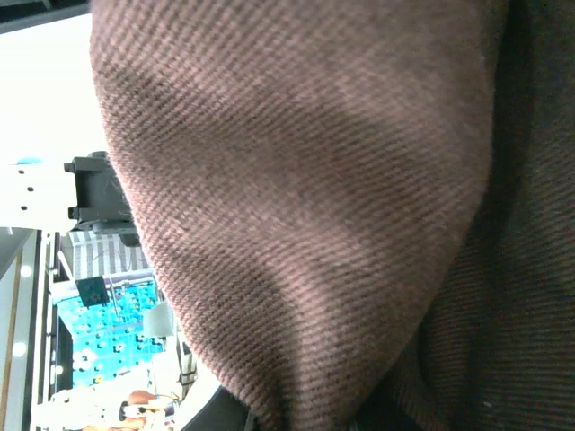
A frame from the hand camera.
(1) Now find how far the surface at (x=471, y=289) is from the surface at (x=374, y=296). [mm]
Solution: Going straight from the surface at (x=374, y=296) to the surface at (x=471, y=289) covers 42 mm.
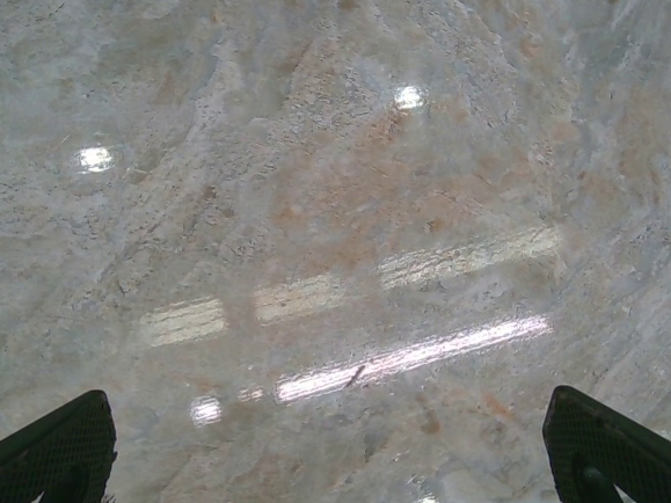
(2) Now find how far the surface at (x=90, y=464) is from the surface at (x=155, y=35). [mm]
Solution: Going straight from the surface at (x=155, y=35) to the surface at (x=90, y=464) covers 188 mm.
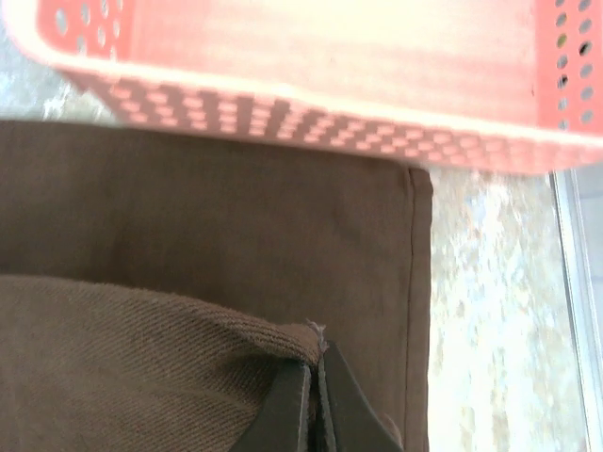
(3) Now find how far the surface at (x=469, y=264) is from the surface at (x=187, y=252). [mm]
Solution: Going straight from the surface at (x=187, y=252) to the surface at (x=469, y=264) covers 174 mm.
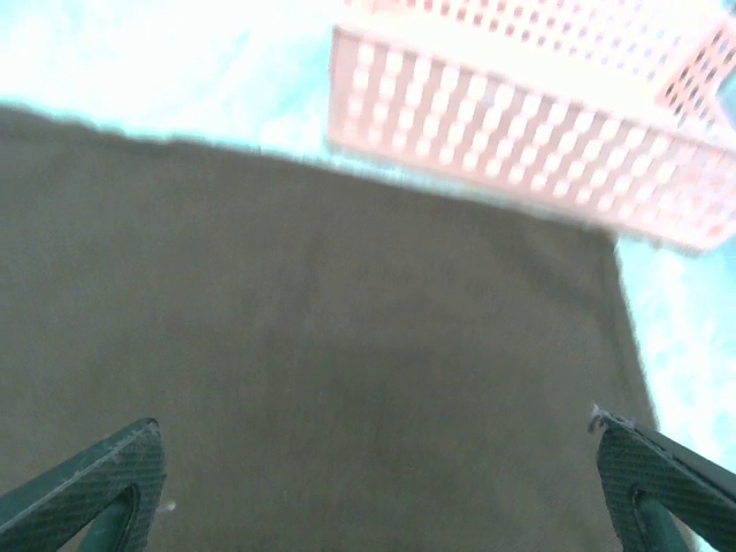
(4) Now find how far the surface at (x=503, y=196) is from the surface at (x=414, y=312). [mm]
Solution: Going straight from the surface at (x=414, y=312) to the surface at (x=503, y=196) covers 112 mm.
